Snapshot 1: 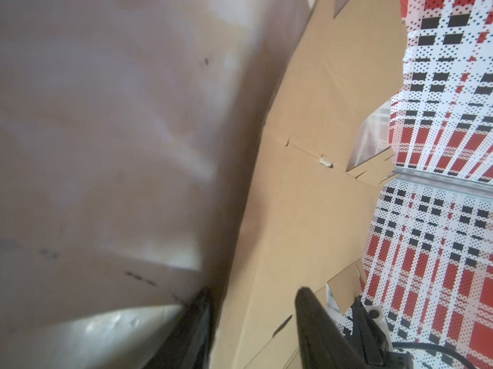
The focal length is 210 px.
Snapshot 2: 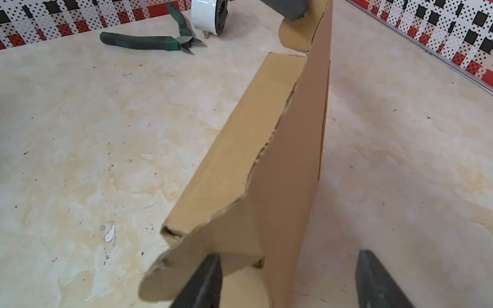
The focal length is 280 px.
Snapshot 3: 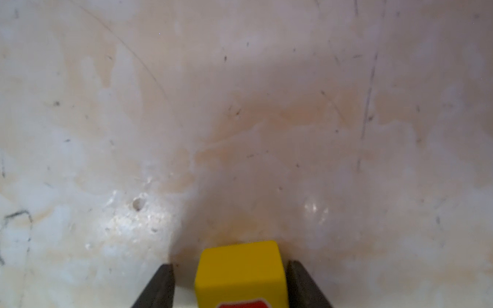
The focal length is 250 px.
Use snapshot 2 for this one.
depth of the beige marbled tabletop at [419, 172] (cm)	31.4
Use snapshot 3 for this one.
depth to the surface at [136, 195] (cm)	9.1
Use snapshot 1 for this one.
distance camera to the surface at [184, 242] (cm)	8.2
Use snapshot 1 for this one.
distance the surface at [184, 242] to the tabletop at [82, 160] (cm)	4.3
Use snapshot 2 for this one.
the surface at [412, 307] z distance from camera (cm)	6.6
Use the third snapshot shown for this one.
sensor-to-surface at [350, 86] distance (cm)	8.4
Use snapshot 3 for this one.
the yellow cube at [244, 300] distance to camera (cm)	8.0
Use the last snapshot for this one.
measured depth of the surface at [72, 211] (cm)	9.2
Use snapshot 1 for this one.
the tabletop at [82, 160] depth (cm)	5.1
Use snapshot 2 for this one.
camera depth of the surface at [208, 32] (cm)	51.1
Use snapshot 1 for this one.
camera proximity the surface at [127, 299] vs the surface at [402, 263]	surface at [127, 299]
